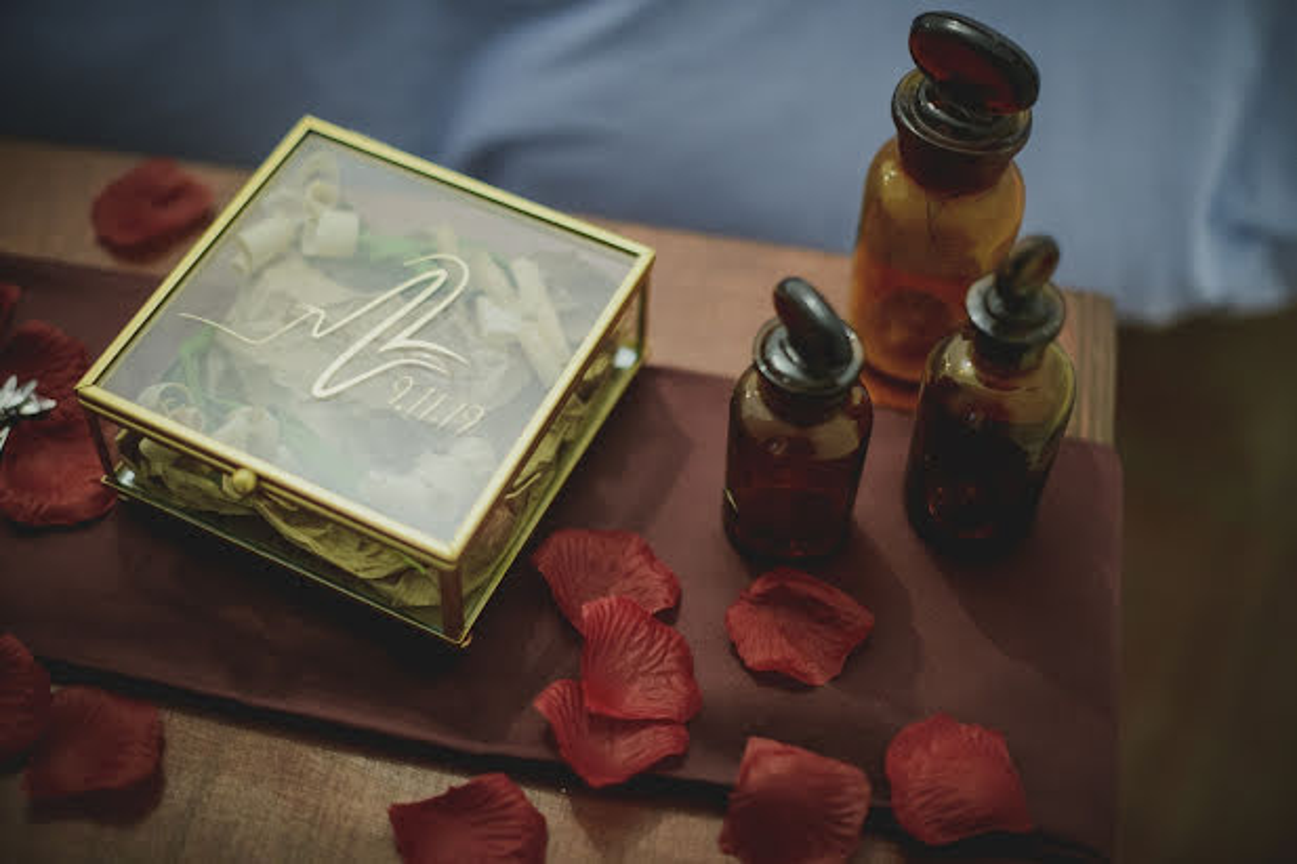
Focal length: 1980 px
The segment joining the gold metal frame box at column 373, row 375 and the dark red petal at column 606, row 736 has a length of 13.7 cm.
The camera's distance to the surface at column 883, row 646 comes out to 63.9 cm.
Of the surface at column 1188, row 148 and the gold metal frame box at column 373, row 375, the more distant from the viewpoint is the surface at column 1188, row 148.
Going straight from the surface at column 1188, row 148 to the amber bottle black stopper at column 963, row 101 covers 21.9 cm.
The real-world distance between the surface at column 537, row 299 and the surface at column 883, row 646 is approximately 15.9 cm.
